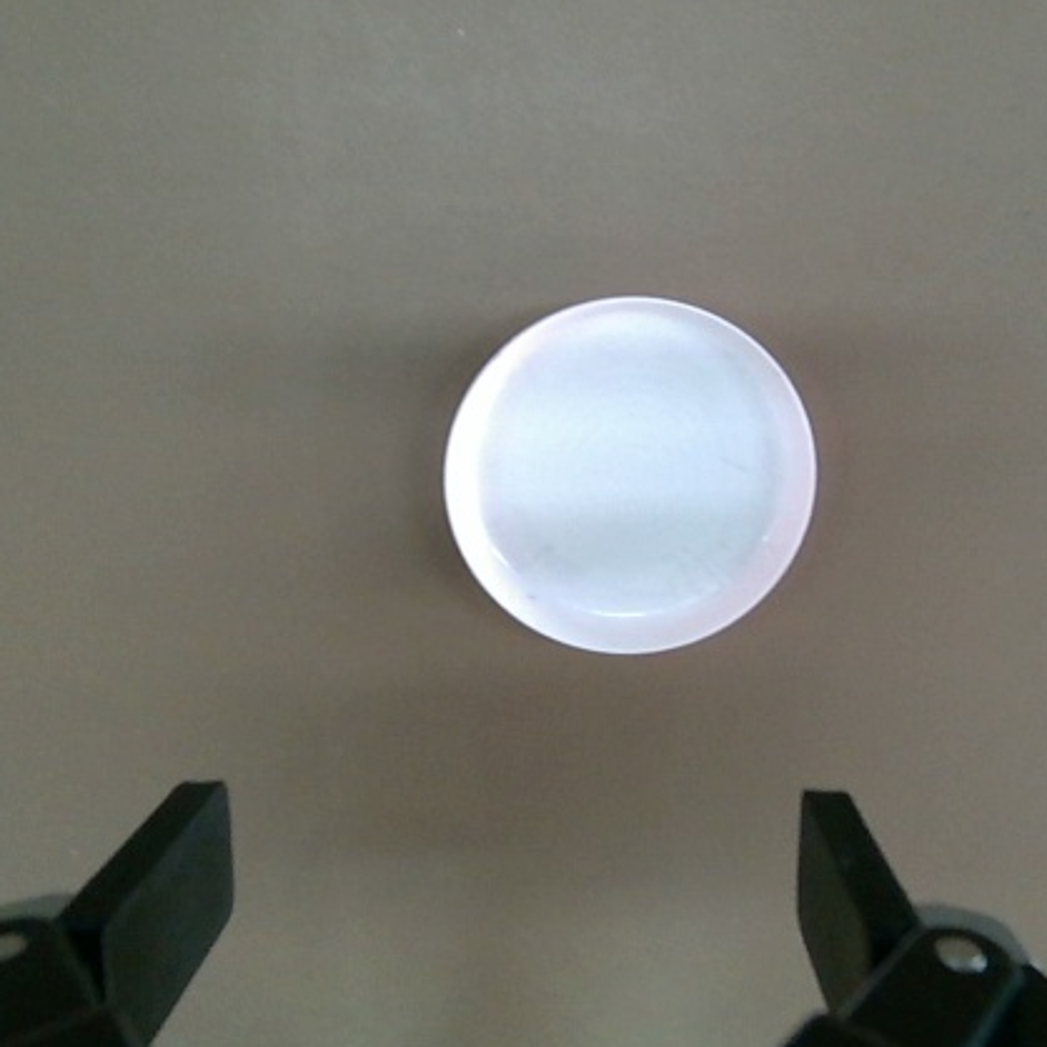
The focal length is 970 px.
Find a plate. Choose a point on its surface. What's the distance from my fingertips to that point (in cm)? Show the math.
Where the fingertips would meet: at (523, 813), depth ≈ 16.4 cm
Plate: at (627, 474), depth ≈ 50.1 cm
Forward = object depth - fingertip depth = 50.1 - 16.4 = 33.7 cm
Right of the fingertips ≈ 3.2 cm
Down from the fingertips ≈ -5.2 cm
Straight-line distance = sqrt(forward^2 + right^2 + down^2) = sqrt(33.7^2 + 3.2^2 + (-5.2)^2) = 34.2 cm
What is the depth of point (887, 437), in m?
0.504
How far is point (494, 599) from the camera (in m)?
0.497
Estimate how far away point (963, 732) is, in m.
0.547
